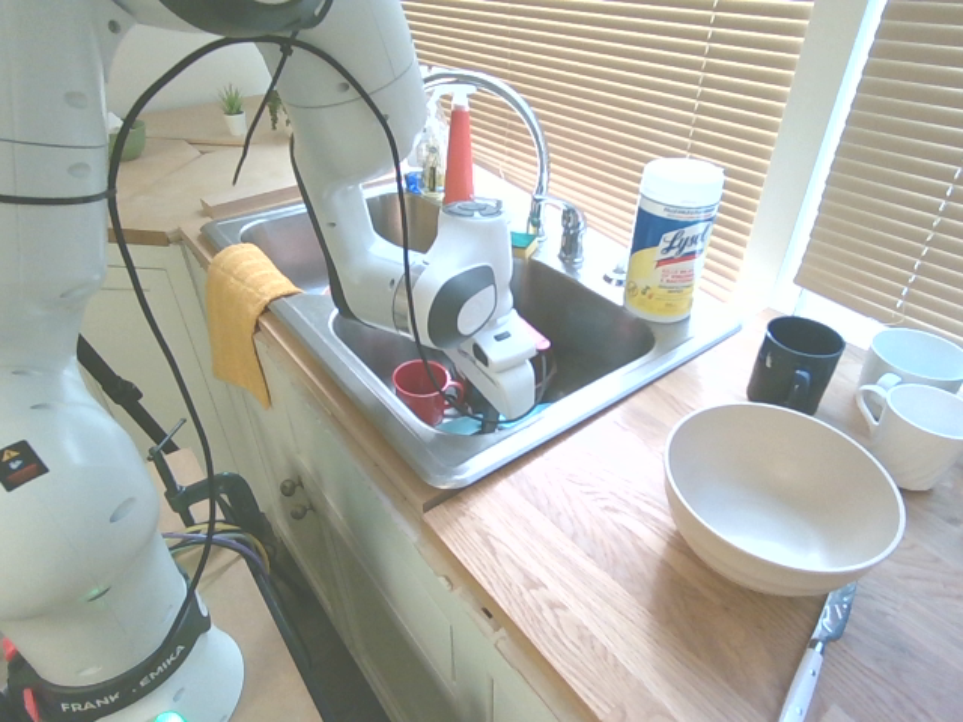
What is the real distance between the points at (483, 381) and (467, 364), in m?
0.046
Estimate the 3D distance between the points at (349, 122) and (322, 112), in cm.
2.0
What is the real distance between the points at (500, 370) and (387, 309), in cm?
15.9
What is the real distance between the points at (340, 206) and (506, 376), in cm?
27.0
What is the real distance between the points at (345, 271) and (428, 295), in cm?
10.4
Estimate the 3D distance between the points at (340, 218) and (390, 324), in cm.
12.0
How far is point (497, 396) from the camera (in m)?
0.744
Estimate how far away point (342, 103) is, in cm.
41.8
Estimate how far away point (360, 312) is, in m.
0.650
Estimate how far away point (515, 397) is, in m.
0.717
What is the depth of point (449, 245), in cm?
62.2
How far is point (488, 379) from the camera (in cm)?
75.2
